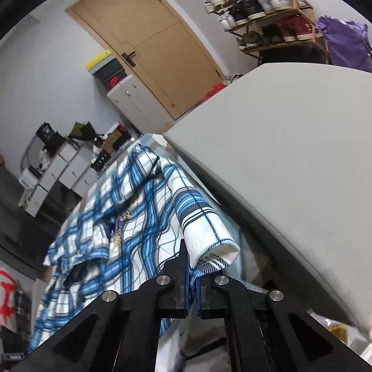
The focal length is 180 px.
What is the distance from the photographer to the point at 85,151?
4.850ft

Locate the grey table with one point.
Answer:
(315, 159)

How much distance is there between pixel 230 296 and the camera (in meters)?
0.064

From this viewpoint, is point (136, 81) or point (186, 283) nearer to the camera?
point (186, 283)

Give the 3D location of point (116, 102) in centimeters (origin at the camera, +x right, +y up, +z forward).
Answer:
(-57.0, 68.8, 125.0)

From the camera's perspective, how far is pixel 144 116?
1.373 metres

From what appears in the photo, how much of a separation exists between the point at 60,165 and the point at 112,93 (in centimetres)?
79.4

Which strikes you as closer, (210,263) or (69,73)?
(210,263)

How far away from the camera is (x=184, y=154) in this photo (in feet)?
0.979

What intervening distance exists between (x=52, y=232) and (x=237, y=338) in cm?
217.7

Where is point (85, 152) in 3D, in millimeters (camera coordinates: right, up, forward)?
(-951, 327, 1454)

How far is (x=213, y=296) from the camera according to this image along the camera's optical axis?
7.0cm

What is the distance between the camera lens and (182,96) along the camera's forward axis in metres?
1.790

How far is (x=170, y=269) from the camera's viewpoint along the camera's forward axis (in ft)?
0.287

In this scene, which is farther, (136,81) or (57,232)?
(57,232)

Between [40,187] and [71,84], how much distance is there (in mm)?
1090

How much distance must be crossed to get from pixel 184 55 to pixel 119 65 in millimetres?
766

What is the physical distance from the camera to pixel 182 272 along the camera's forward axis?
0.085 metres
